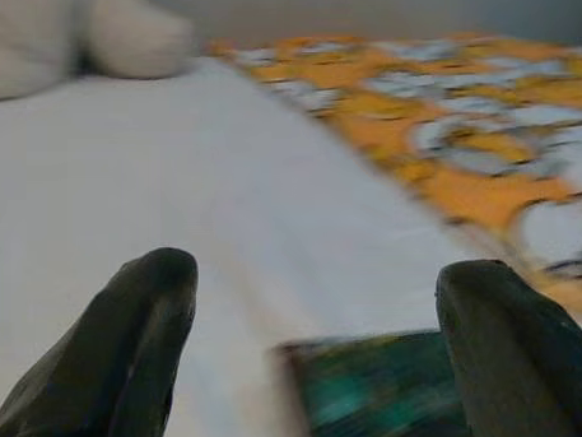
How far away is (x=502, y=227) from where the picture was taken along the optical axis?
1.605 ft

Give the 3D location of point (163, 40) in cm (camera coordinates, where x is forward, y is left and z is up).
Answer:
(91.8, 22.6, 31.4)

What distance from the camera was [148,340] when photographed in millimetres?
73

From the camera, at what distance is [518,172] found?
58.9cm

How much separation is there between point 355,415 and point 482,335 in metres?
0.212

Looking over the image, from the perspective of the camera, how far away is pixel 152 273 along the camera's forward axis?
0.090 m

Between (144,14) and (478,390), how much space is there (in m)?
0.959

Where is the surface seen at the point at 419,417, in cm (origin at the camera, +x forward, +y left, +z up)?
(28.2, -6.9, -10.7)

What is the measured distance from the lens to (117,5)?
0.901 metres

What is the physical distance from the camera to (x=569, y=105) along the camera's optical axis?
0.842 meters

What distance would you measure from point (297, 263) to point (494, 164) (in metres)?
0.297

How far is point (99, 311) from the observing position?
7.6 centimetres

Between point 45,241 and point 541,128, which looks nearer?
point 45,241

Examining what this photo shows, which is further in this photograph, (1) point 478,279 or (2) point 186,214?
(2) point 186,214

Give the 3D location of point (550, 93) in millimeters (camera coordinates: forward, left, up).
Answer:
(897, -439, 211)

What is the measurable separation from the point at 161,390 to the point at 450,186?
0.516 meters

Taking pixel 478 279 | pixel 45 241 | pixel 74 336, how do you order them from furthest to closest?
1. pixel 45 241
2. pixel 478 279
3. pixel 74 336

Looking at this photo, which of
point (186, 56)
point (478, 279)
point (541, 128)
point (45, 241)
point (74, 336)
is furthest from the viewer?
point (186, 56)

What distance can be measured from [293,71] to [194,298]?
90.3cm

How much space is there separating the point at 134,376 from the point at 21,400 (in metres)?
0.014

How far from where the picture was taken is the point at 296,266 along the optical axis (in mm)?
437

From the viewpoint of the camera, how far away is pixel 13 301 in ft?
1.255
